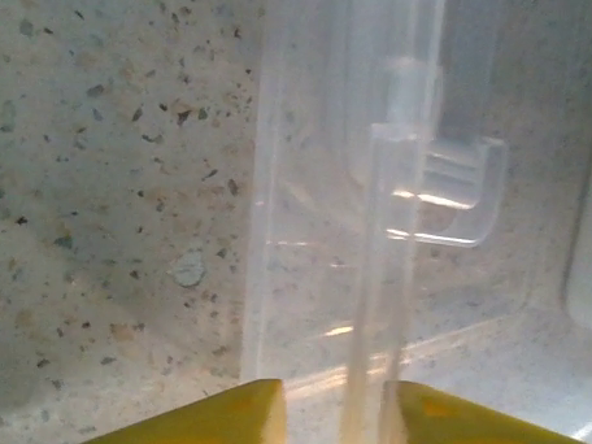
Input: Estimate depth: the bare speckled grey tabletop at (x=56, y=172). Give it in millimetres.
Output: 91 mm
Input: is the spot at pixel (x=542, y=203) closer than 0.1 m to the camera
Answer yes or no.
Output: No
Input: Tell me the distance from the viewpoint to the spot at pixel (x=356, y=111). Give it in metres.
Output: 0.125 m
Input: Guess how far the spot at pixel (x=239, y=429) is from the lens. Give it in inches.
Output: 2.8 in
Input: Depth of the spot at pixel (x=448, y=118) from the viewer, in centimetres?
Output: 14.6 cm
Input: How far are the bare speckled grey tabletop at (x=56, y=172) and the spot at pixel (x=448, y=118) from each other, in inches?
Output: 4.1 in
